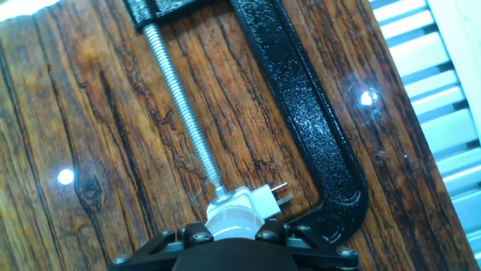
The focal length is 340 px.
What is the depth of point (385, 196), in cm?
32.8
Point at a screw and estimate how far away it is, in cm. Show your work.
Pixel: (151, 29)
Endpoints: (148, 25), (222, 195)
Apparent size = √((222 - 148)² + (195 - 25)²) = 185 px
Real size ≈ 17.1 cm
Distance from the camera = focal length × real size / apparent size = 340 × 17.1 / 185 = 31.4 cm
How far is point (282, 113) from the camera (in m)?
0.327
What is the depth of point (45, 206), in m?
0.339
